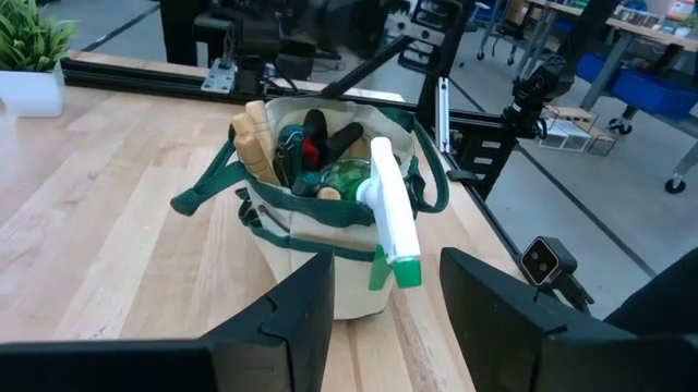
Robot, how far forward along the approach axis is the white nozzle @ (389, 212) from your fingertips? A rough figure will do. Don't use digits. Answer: eighty-nine millimetres
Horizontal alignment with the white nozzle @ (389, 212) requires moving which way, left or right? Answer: right
